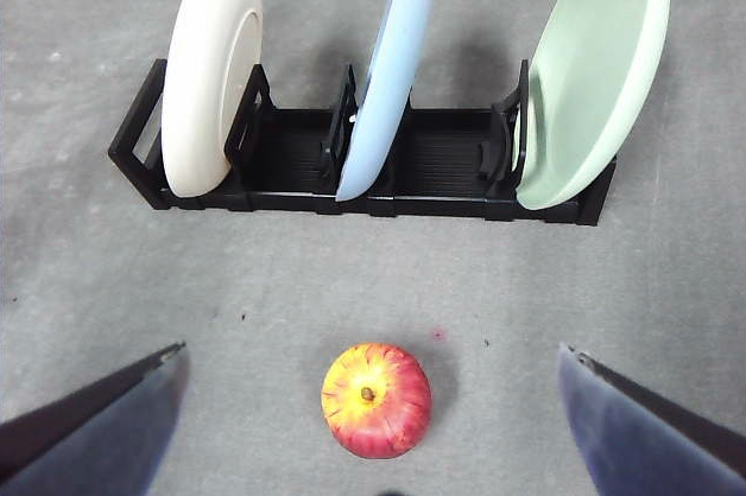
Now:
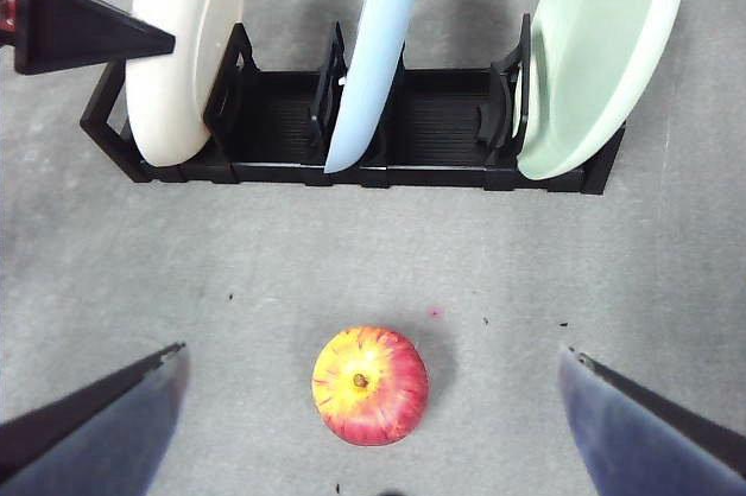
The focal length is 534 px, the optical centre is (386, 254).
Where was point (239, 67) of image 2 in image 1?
[257, 104]
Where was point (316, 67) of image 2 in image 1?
[329, 105]
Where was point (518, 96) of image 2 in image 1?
[517, 134]
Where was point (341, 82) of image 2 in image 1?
[352, 119]
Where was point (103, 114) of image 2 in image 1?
[130, 144]
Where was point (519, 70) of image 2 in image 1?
[518, 110]
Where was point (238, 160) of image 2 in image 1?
[254, 189]
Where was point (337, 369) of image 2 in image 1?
[346, 382]
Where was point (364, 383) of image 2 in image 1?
[371, 397]
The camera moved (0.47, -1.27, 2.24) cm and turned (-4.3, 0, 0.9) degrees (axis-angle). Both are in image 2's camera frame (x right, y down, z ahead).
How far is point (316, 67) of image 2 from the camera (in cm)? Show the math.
Same point in image 1: (329, 105)
Lens distortion: small
Corrected for the turn = (329, 105) rotated by (4.3, 0, -0.9) degrees = (325, 62)
Shift in x = 325 − 316 = 9 px, too small to triangulate
Estimated depth ≈ 51.6 cm
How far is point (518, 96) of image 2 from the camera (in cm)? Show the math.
Same point in image 1: (517, 134)
Lens distortion: small
Corrected for the turn = (517, 134) rotated by (4.3, 0, -0.9) degrees = (517, 89)
Shift in y = 89 − 96 = -7 px, too small to triangulate
Estimated depth ≈ 43.4 cm
